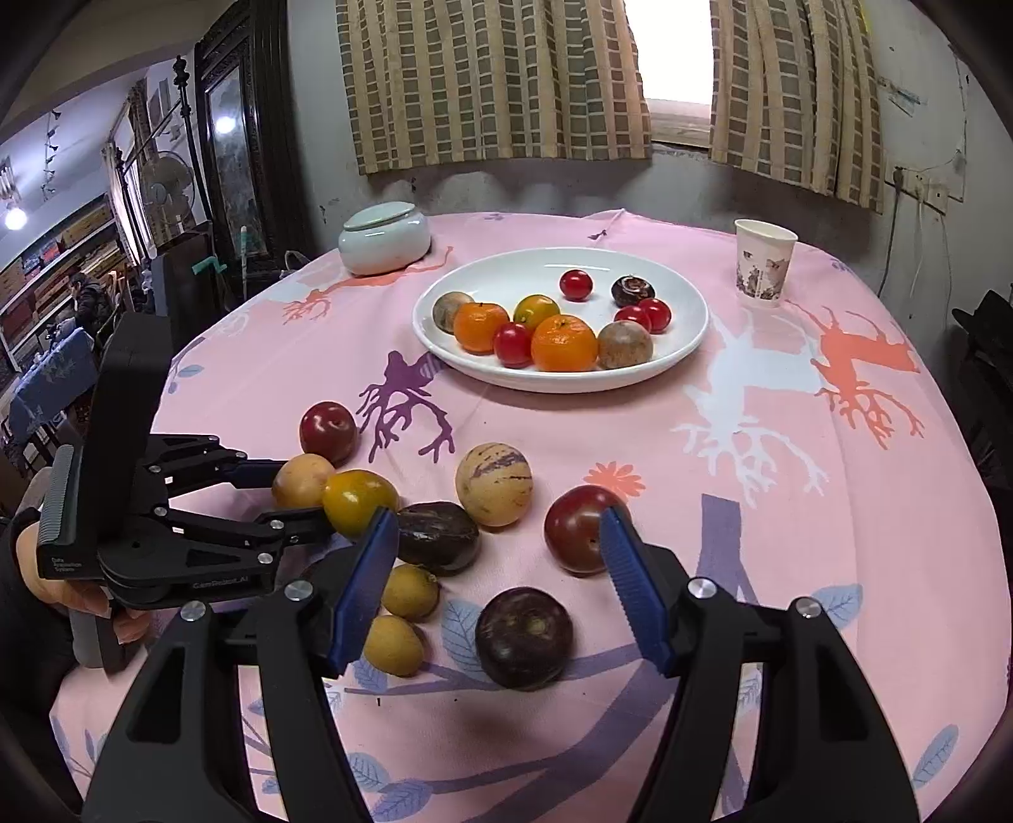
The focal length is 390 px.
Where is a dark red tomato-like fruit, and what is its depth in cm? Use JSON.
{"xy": [575, 515], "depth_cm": 16.1}
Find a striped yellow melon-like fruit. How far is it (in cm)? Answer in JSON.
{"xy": [494, 484], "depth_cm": 17.6}
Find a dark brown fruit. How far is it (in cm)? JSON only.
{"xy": [522, 632], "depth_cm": 13.5}
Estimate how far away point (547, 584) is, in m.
0.169
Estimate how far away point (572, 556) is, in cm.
16.0
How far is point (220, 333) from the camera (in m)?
0.425
